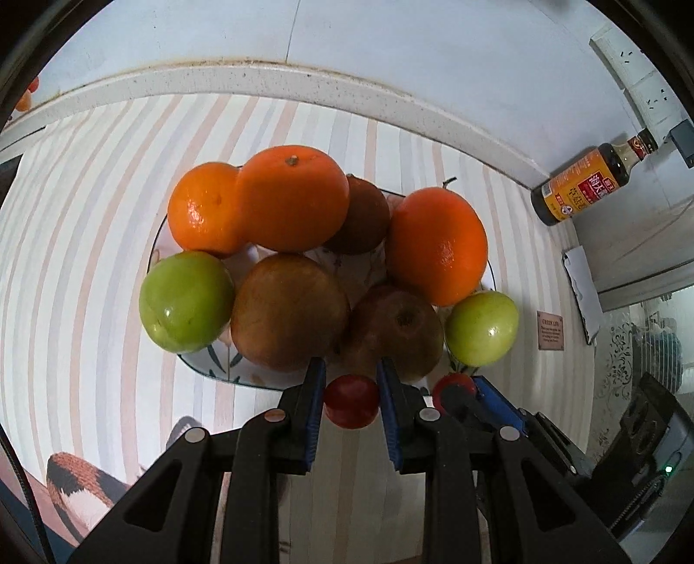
Operator: After a horizontal flip of the picture, which one should I tell a viewer is the leftmost, the orange located at (437, 237) or the green apple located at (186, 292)?
Robot: the orange
Operator: Would a person facing the camera see the orange located at (437, 237) to the left of the green apple?
Robot: yes
